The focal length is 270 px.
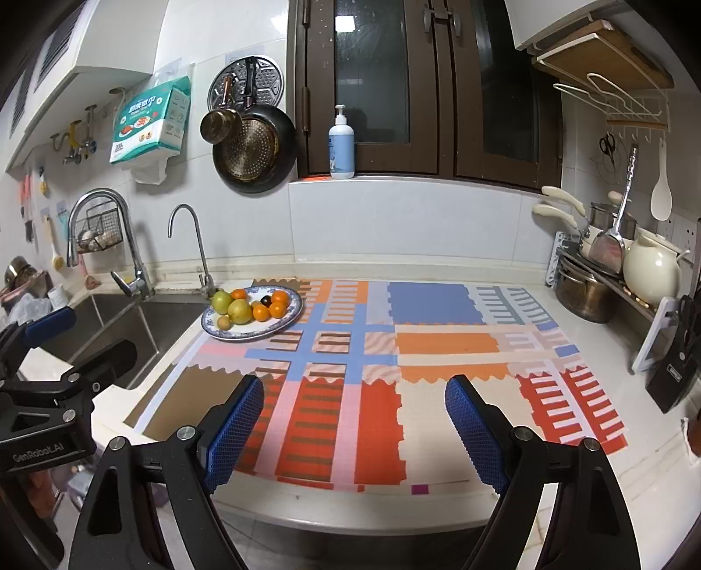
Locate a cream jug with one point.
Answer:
[650,269]

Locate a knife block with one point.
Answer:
(675, 367)

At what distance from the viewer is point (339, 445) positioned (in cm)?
27.6

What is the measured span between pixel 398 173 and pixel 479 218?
0.761 feet

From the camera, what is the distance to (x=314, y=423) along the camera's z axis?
0.305 meters

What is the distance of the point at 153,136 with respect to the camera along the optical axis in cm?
41.4

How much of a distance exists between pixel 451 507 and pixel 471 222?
60.1 centimetres

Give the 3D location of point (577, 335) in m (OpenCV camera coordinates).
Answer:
(0.473, 0.072, 0.425)

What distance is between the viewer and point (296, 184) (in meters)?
0.589

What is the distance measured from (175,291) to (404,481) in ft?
2.487

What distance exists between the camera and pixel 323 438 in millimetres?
285

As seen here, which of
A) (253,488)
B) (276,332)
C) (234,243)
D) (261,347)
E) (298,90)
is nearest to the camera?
(253,488)

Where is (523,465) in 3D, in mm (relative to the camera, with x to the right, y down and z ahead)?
(48, 47, 55)

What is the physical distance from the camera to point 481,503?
0.196m

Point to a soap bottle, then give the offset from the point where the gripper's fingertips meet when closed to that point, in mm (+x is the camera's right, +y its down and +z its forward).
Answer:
[342, 144], offset (-29, -394, 414)

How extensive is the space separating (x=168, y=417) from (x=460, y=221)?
0.708 metres

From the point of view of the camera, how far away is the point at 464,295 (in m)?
0.590

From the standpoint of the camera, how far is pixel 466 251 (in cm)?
64.1

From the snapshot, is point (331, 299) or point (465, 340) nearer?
point (465, 340)
